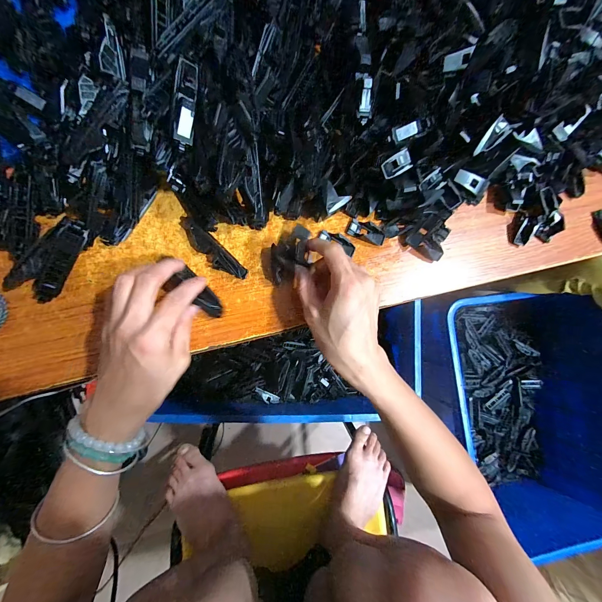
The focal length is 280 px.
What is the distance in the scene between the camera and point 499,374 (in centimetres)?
66.7

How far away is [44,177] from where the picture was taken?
258 millimetres

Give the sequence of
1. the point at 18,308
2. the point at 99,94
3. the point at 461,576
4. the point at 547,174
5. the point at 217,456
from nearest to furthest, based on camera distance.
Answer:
the point at 461,576 → the point at 99,94 → the point at 18,308 → the point at 547,174 → the point at 217,456

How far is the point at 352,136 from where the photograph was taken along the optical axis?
0.293m

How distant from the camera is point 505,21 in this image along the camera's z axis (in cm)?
26.3

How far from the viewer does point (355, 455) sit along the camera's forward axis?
476 mm

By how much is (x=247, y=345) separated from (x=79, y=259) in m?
0.397

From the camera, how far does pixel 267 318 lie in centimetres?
29.2

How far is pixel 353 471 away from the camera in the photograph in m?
0.463

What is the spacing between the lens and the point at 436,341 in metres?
0.688

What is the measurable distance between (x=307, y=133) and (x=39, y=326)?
31.1 centimetres

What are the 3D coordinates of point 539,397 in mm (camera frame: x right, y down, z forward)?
(719, 289, 840)

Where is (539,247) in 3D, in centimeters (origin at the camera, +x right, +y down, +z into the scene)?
(28.6, -6.4, 33.4)

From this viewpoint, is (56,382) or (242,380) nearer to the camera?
(56,382)

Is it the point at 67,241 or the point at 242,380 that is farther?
the point at 242,380

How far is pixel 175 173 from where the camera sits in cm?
24.8

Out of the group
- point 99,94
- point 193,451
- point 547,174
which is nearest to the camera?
point 99,94

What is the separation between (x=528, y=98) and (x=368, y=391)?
324 millimetres

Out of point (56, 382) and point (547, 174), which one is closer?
point (56, 382)

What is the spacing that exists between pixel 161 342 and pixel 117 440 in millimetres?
86

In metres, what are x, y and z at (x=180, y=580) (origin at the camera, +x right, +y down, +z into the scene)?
(-0.101, 0.234, 0.234)

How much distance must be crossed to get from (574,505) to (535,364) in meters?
0.431

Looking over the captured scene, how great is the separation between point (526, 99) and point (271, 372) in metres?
0.584
